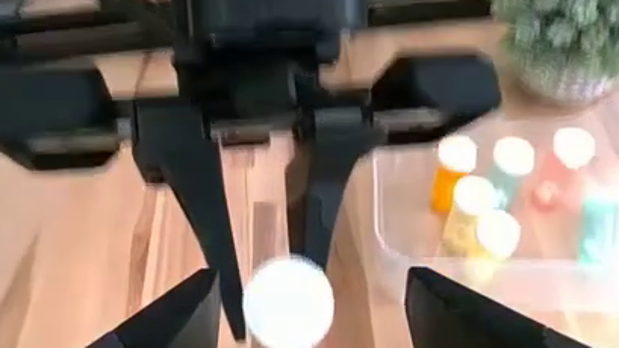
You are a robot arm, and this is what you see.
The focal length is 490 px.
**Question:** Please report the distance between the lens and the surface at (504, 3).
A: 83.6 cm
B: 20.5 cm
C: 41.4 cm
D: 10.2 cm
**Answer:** C: 41.4 cm

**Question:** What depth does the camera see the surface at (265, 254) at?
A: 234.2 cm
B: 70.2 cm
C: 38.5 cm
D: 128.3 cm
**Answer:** C: 38.5 cm

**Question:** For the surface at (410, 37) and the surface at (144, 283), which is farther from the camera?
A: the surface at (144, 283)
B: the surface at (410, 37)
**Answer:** B: the surface at (410, 37)

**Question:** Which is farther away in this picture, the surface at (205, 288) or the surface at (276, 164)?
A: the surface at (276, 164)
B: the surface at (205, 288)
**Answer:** A: the surface at (276, 164)

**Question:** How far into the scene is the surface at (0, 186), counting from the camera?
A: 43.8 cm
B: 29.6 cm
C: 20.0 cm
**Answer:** A: 43.8 cm

